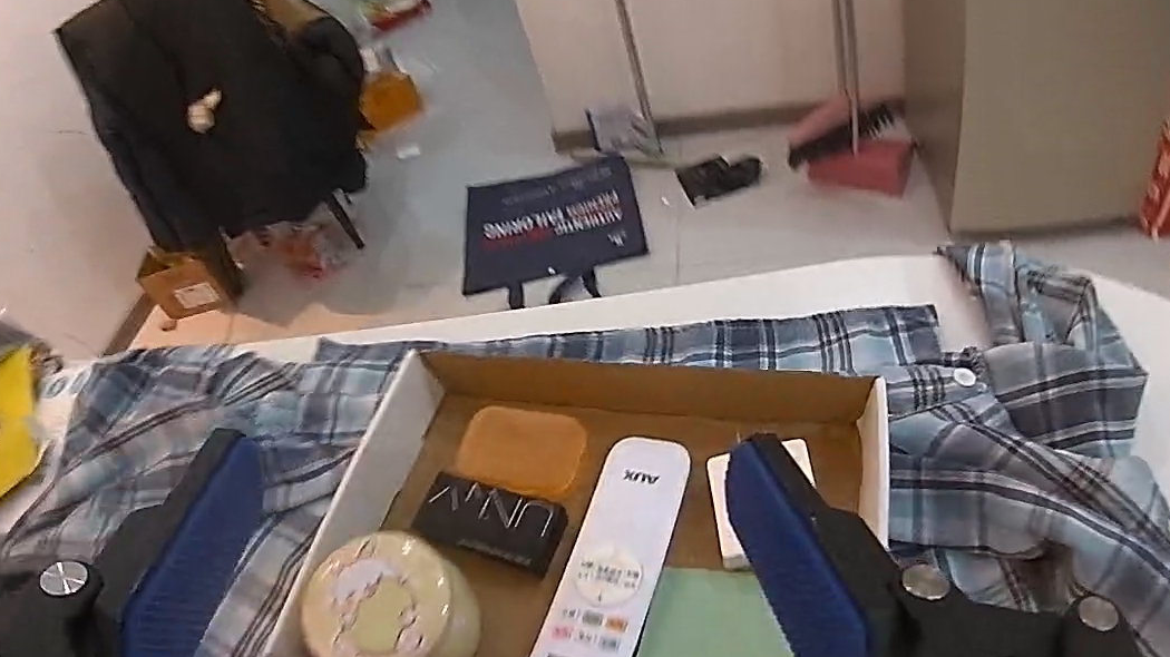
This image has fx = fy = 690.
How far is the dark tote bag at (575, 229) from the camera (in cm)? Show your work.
Real span ≈ 44.1 cm
Edge pixels: (463, 257), (642, 214)
Apparent span = √((642 − 463)² + (257 − 214)²) = 184 px
Distance from the camera = focal length × real span ÷ apparent span = 690 × 44.1 ÷ 184 = 165.4 cm
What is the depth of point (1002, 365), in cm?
26.1
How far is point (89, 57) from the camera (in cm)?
126.1
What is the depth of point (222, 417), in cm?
39.2
